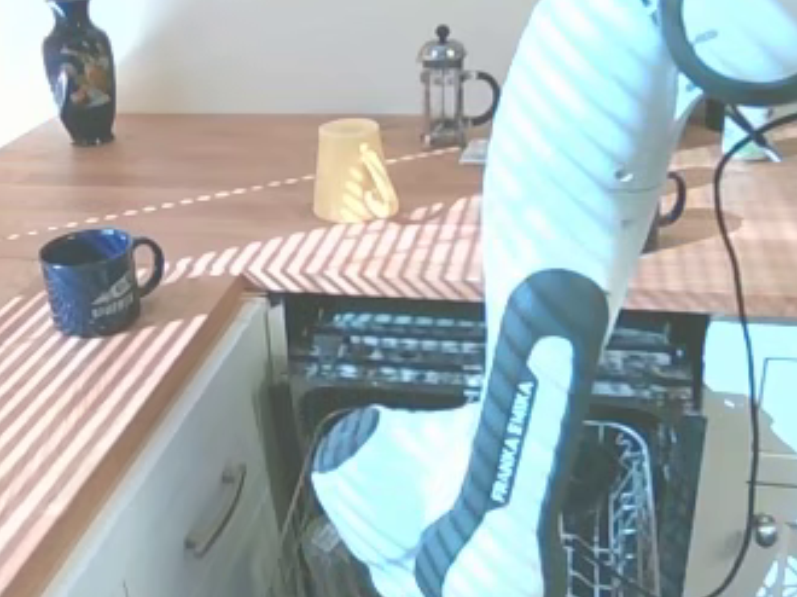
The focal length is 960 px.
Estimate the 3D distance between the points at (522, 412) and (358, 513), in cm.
18.2
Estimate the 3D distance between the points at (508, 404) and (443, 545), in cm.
10.7
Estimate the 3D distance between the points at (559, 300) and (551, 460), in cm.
10.1
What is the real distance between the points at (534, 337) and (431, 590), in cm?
19.4
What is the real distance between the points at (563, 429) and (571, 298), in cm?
8.2
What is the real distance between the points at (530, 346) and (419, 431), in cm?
16.5
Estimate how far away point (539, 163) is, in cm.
57.5
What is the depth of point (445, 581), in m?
0.615
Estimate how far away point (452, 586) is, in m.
0.613
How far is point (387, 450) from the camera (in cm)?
70.3
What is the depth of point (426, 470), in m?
0.712
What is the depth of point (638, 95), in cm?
54.8
